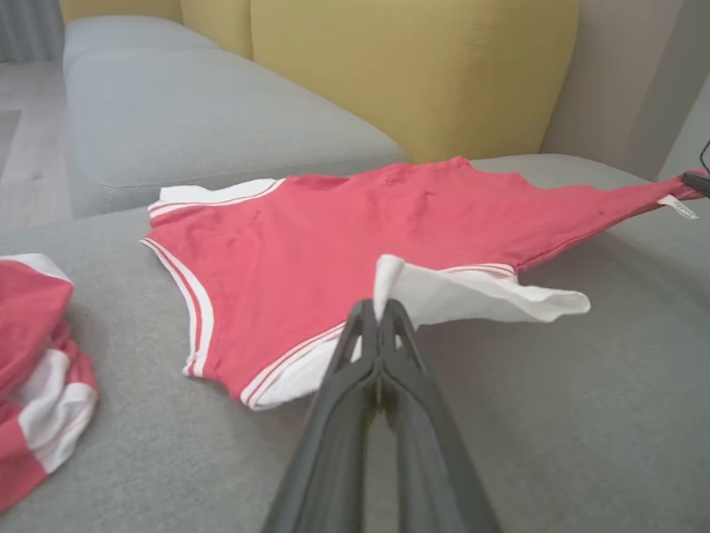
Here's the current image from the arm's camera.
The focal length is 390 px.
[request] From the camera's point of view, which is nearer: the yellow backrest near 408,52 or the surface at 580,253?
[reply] the surface at 580,253
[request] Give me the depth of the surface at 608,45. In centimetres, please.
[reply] 73.1 centimetres
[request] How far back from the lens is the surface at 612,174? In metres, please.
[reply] 0.641 metres
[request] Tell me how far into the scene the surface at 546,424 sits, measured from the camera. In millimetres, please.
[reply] 233 millimetres
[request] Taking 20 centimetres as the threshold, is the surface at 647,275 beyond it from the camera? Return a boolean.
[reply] true
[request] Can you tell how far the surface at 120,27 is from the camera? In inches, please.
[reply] 69.4 inches
